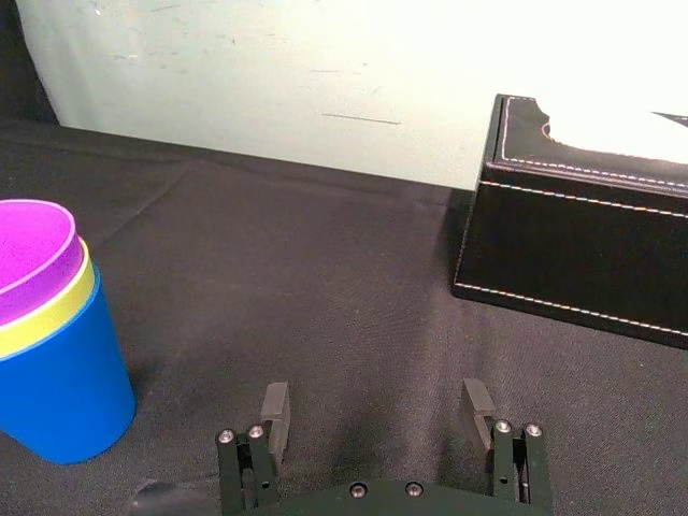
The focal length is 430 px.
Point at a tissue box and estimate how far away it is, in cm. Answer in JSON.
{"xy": [576, 235], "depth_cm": 22.7}
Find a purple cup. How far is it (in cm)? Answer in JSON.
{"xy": [29, 237], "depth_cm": 16.6}
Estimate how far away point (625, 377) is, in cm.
23.2
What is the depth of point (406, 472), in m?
0.190
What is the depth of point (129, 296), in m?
0.274
